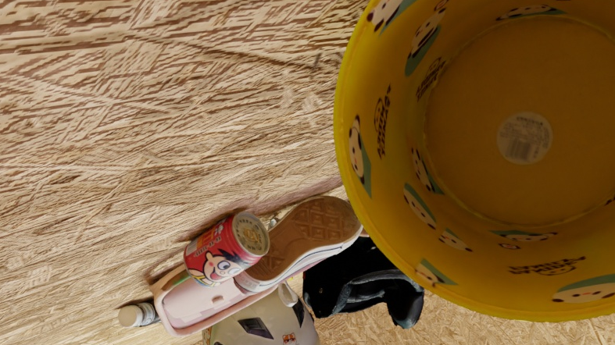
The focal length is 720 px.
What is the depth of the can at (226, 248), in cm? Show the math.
Edge pixels: (188, 273), (265, 225)
Real span ~ 11.1 cm
Span in the image = sqrt((265 - 188)**2 + (273 - 225)**2) = 91 px
Distance from the camera = focal length * real span / span in the image = 720 * 11.1 / 91 = 87.8 cm
